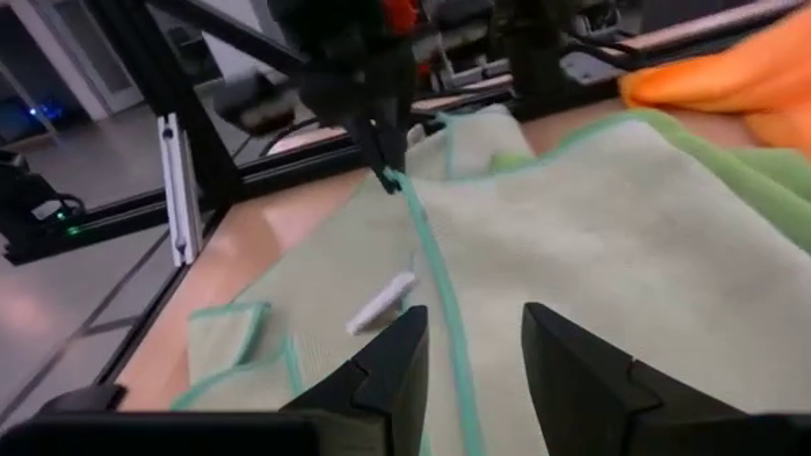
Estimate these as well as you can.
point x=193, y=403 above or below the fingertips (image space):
Below.
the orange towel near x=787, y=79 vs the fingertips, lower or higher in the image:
Higher.
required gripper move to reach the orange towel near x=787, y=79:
234 millimetres to the right, 58 millimetres up and 224 millimetres forward.
